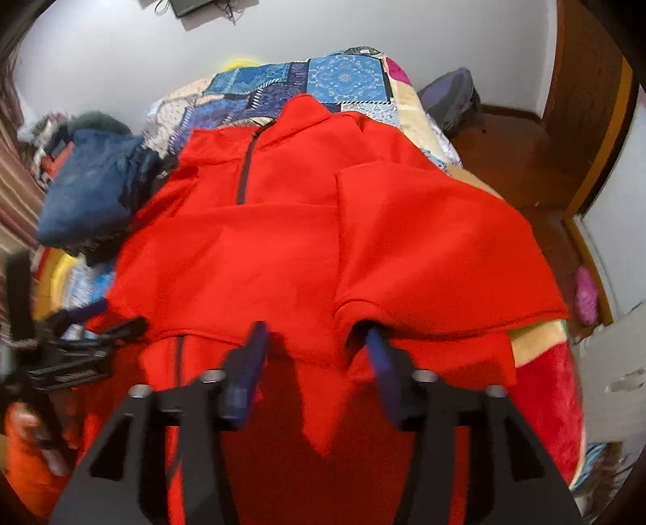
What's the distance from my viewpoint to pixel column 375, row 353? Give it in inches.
3.8 in
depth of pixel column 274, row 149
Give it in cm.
23.7 cm
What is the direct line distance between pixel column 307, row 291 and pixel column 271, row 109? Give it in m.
0.494 m
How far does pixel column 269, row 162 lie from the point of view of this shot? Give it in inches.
9.3 in
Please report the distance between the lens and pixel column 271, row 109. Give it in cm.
47.2 cm
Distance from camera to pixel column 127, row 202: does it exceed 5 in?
yes
